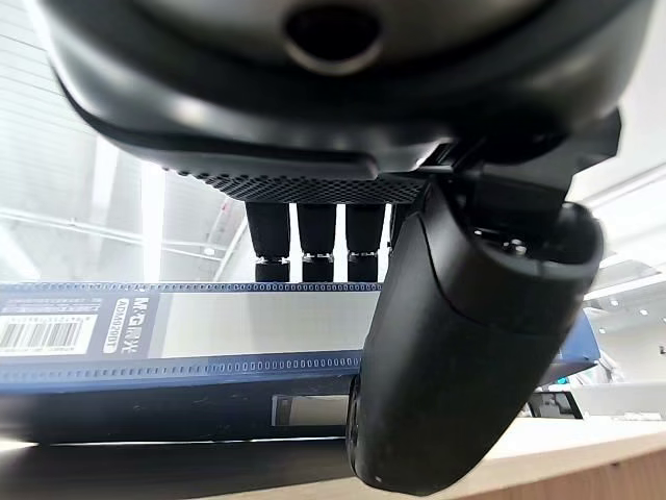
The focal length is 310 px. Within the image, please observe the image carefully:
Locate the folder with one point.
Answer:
(207, 323)

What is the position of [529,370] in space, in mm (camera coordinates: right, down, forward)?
(34, 21, 61)

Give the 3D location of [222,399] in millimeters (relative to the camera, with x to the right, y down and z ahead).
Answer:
(-46, 49, 114)

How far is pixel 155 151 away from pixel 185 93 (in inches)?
0.65

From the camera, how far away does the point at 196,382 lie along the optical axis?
0.330ft

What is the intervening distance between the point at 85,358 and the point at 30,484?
0.052 m

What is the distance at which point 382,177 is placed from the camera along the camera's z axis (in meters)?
0.085

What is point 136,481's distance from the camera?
0.115 meters

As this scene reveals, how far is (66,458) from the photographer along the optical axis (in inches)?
5.54

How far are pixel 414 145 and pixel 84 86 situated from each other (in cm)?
5.4

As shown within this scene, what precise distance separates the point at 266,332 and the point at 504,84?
9.8 centimetres

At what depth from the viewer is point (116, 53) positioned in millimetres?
45

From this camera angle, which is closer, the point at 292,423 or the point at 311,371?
the point at 311,371

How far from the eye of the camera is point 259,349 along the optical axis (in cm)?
10.8

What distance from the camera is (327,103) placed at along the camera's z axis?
5.0cm

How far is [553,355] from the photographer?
6.0 cm

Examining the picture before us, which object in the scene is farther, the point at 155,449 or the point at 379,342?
the point at 155,449
